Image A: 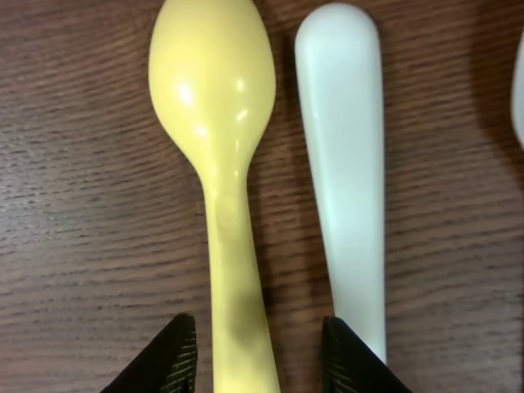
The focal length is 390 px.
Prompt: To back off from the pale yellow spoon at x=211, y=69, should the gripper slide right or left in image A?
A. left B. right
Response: B

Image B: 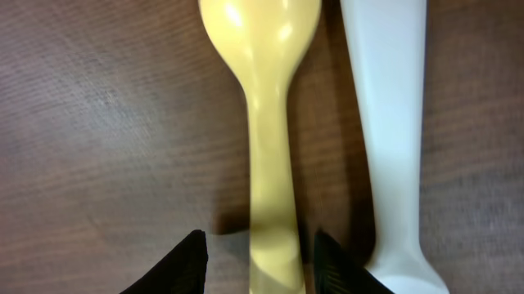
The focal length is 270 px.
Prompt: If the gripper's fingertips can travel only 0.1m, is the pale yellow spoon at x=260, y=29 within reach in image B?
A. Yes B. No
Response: A

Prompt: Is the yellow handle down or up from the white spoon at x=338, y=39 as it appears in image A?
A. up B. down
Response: B

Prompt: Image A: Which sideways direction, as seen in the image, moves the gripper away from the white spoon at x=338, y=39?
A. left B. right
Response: A

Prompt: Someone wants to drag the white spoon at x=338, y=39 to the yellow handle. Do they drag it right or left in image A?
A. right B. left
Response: B

